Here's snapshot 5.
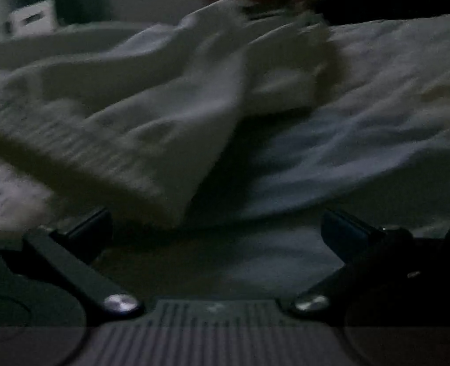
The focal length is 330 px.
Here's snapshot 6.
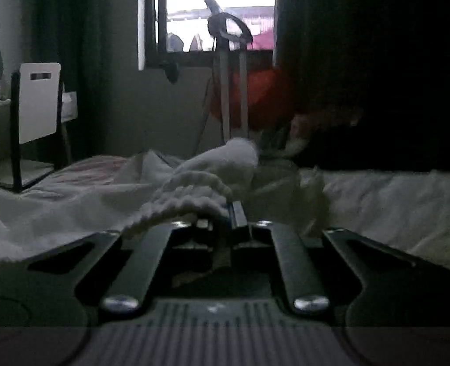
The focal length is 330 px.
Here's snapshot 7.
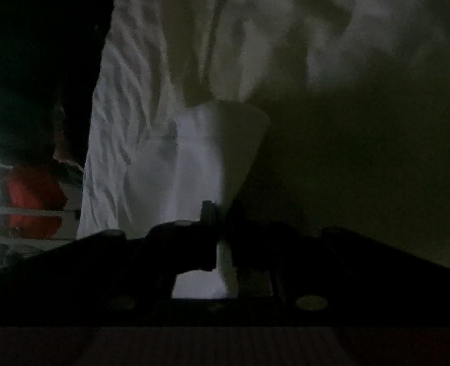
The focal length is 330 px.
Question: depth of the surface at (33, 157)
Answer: 126.0 centimeters

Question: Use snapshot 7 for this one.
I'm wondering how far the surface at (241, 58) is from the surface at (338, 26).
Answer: 8.1 centimeters

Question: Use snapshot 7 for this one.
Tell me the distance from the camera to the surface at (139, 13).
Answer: 37.6 centimeters

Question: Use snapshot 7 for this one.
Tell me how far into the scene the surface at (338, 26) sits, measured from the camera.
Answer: 15.2 centimeters

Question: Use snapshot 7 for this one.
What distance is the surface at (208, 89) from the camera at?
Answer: 24.6 centimeters

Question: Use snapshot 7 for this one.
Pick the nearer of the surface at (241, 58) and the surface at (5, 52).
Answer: the surface at (241, 58)

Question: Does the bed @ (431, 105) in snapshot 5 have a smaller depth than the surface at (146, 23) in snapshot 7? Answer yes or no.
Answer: yes

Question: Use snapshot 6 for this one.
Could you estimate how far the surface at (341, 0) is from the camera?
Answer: 127.6 centimeters

